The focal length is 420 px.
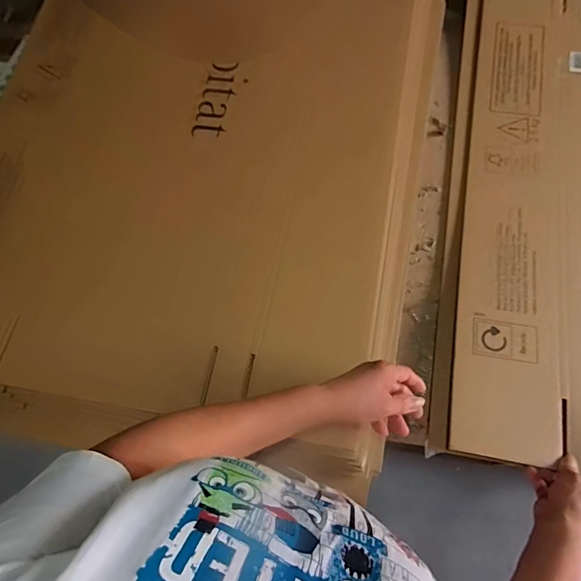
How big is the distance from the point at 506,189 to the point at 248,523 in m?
0.761

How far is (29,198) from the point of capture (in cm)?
79.6

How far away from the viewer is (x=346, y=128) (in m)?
0.774

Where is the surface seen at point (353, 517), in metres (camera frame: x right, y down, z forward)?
(0.047, 0.170, 0.298)

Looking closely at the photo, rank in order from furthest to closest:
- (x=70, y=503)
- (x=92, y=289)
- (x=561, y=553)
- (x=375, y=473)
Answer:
(x=92, y=289) > (x=375, y=473) > (x=561, y=553) > (x=70, y=503)

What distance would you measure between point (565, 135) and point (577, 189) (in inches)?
4.90

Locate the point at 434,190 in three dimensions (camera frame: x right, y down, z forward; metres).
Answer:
(0.267, -0.178, 0.808)

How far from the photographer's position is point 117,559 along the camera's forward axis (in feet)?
0.640

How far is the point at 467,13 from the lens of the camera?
1002 mm

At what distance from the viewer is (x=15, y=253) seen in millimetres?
753

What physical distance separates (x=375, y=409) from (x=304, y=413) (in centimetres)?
7.9

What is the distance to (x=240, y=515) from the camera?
0.246 m

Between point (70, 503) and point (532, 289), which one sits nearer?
point (70, 503)

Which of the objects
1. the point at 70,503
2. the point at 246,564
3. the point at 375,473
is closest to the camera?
the point at 246,564

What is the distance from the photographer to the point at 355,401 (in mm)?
445

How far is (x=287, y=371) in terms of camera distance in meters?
0.579

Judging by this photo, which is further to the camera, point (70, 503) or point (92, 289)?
point (92, 289)

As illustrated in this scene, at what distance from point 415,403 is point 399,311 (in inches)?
8.77

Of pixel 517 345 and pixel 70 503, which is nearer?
pixel 70 503

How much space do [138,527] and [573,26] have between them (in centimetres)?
121.0

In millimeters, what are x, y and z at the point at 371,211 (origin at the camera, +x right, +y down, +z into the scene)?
(128, -119, 684)

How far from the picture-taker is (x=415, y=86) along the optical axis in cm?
87.0
